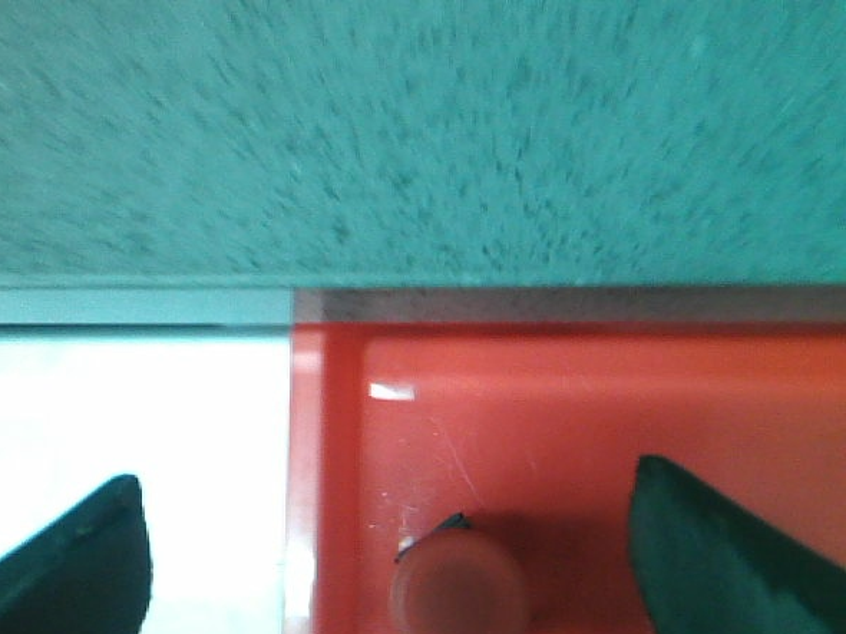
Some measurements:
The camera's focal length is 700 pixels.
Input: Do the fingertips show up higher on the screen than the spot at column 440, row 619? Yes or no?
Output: yes
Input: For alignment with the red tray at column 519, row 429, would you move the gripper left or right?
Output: right
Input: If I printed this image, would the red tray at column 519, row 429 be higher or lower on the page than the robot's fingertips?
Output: higher
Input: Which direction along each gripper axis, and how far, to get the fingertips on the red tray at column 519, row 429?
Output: 5.0 centimeters right, 6.3 centimeters down, 14.7 centimeters forward
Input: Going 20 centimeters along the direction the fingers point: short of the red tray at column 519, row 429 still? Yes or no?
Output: no
